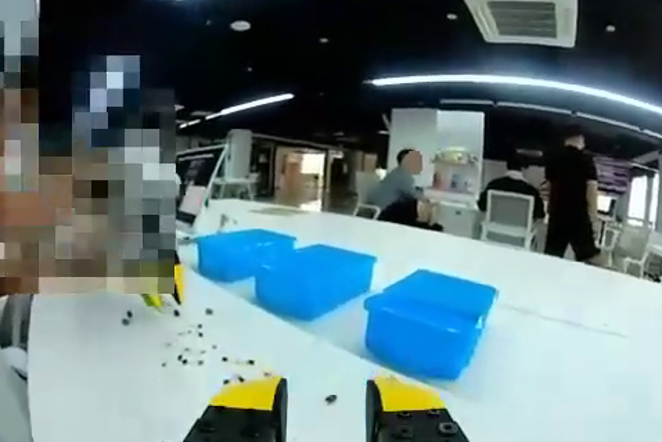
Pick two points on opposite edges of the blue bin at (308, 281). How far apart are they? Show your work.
Actual size ≈ 17.3 cm
Opposite edges: (256, 282), (370, 282)
Size in the image = 370 − 256 = 114 px
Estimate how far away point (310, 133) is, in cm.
451.7
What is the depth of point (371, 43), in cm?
277.0
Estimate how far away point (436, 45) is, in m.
2.510
